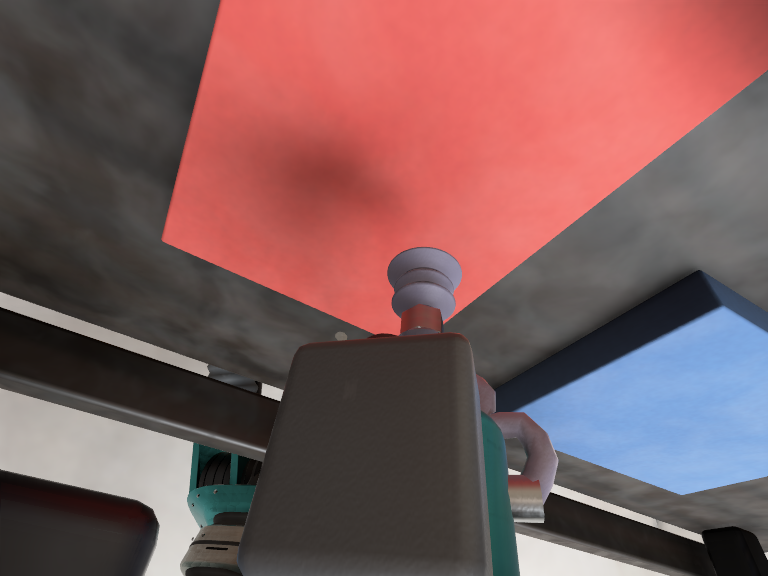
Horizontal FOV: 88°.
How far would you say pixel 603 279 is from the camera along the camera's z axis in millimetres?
231

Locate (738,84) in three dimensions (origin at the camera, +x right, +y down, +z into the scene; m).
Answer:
(0.117, -0.067, 0.133)

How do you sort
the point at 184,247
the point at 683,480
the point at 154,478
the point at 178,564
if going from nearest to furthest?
the point at 184,247
the point at 683,480
the point at 178,564
the point at 154,478

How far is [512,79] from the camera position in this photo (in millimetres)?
138

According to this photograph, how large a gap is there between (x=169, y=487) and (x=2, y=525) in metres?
1.034

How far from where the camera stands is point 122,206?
22.4 cm

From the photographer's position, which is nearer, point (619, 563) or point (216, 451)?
point (216, 451)

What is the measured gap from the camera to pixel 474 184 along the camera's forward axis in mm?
169

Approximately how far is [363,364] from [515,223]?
0.454ft

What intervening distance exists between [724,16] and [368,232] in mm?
142

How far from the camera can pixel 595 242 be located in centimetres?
21.2

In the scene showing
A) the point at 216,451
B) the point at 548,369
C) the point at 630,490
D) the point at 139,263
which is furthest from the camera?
the point at 216,451

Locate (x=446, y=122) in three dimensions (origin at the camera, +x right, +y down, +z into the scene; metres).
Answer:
(0.023, -0.062, 0.151)

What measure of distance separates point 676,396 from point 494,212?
0.196 m

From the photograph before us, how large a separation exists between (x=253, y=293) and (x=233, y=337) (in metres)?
0.061

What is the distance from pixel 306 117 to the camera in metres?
0.154

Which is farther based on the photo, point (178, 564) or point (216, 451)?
point (178, 564)

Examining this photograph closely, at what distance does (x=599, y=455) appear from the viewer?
34.1 cm

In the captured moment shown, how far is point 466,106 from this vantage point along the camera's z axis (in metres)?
0.146

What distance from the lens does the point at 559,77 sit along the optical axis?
136 millimetres

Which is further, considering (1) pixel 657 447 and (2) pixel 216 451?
(2) pixel 216 451

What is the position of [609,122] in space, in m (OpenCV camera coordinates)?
(0.082, -0.060, 0.145)
